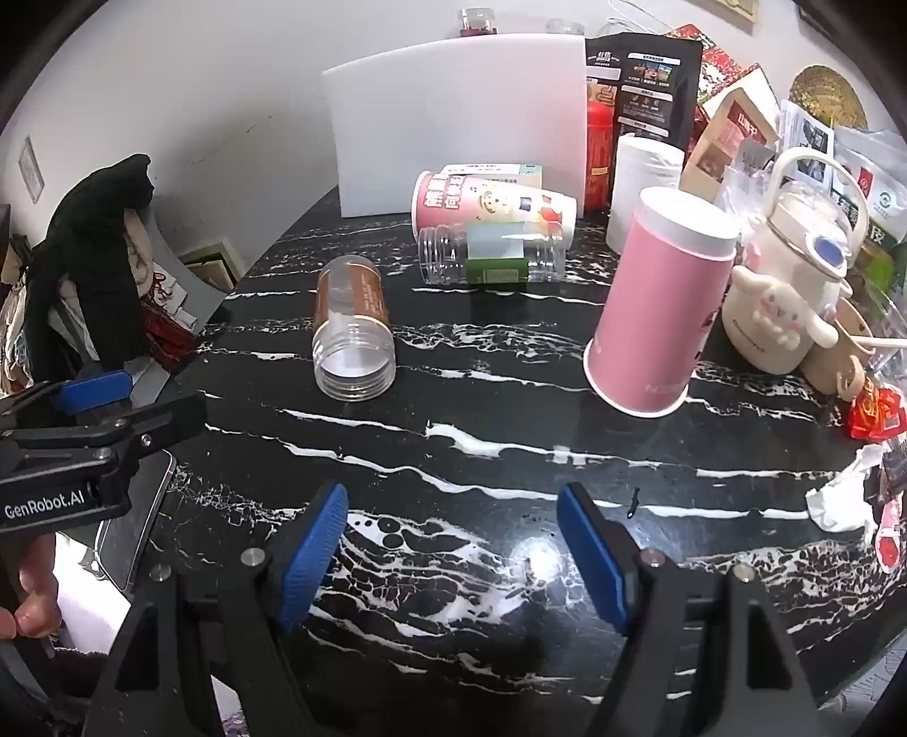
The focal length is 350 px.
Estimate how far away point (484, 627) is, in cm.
15.8
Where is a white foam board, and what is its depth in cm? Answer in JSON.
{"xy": [411, 111], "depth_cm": 33.8}
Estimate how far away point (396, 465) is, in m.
0.22
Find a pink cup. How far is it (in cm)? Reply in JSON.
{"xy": [640, 356], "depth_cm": 19.1}
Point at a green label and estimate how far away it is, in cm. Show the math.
Position in the image: (480, 270)
Opposite edges: (466, 271), (528, 270)
Apparent size = √((528 − 466)² + (271 − 270)²) = 62 px
Physical size ≈ 5.5 cm
Distance = focal length × physical size ÷ apparent size = 350 × 5.5 ÷ 62 = 31.0 cm
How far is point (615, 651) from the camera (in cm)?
13.6
